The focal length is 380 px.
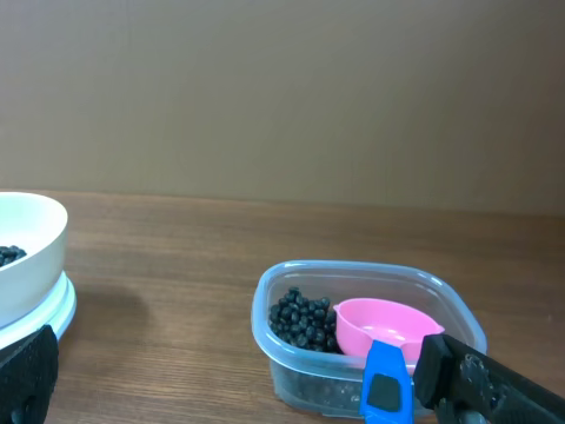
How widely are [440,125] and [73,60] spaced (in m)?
0.556

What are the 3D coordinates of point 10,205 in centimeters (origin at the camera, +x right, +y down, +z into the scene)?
(-27.6, -0.7, 35.8)

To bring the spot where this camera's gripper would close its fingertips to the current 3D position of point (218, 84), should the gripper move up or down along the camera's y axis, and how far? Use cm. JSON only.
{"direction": "up", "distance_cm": 22.4}

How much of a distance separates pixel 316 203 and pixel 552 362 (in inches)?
14.33

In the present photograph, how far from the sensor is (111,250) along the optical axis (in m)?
0.467

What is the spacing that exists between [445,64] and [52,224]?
54.1 cm

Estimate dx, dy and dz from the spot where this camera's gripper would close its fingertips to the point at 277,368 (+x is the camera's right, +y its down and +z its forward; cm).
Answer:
(0.6, 7.9, 18.5)

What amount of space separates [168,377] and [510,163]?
58.2cm

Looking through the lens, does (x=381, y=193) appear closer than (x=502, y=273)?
No

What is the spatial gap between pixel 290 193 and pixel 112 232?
28.5 centimetres

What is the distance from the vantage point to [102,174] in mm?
615

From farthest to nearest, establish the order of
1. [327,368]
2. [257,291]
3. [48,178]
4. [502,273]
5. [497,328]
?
[48,178], [502,273], [497,328], [257,291], [327,368]

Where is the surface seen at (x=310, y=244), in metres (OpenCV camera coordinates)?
(0.036, 0.043, 0.518)

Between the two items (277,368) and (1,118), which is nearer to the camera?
(277,368)

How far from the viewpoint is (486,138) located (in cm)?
60.3

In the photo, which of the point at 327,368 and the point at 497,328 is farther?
the point at 497,328

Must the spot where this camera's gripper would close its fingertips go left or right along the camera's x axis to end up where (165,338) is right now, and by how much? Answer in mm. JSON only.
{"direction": "left", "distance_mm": 98}

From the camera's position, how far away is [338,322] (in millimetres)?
295

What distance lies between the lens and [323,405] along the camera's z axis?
28.2cm

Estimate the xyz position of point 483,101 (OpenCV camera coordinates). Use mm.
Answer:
(288, -159, 580)

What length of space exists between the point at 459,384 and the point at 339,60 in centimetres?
53.0

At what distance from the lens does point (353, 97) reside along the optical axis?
1.877ft

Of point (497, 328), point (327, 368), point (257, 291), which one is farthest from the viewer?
point (497, 328)

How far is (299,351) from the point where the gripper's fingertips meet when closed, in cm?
16.5

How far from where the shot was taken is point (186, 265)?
0.451 meters

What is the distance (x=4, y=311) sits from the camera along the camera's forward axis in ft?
0.871

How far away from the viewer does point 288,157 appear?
609 millimetres
